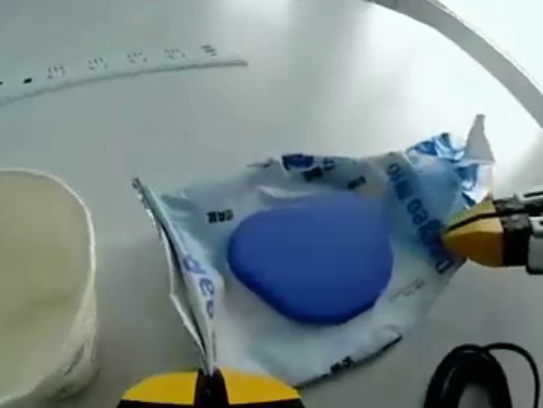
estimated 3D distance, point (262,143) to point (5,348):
0.22 meters
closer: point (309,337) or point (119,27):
point (309,337)
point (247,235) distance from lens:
0.17 meters
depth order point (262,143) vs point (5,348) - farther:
point (262,143)
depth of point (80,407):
0.11 meters
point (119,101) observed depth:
0.24 meters
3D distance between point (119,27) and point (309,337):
0.40 meters
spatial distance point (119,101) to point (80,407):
0.23 meters
